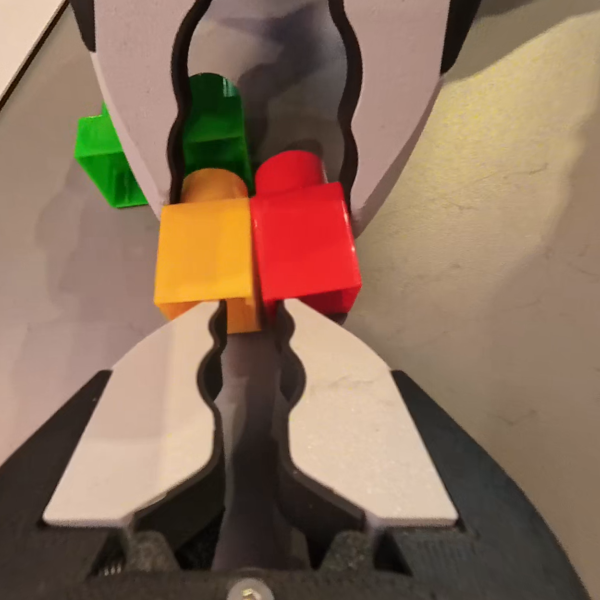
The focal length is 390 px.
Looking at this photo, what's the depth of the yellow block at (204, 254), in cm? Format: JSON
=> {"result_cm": 12.6}
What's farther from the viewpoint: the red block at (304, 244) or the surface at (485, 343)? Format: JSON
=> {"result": "surface at (485, 343)"}
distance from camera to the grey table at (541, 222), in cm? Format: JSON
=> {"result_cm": 16.7}
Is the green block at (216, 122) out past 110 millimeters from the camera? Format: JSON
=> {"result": true}
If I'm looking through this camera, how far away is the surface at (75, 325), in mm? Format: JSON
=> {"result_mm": 151}
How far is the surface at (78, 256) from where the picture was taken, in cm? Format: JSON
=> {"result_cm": 16.1}
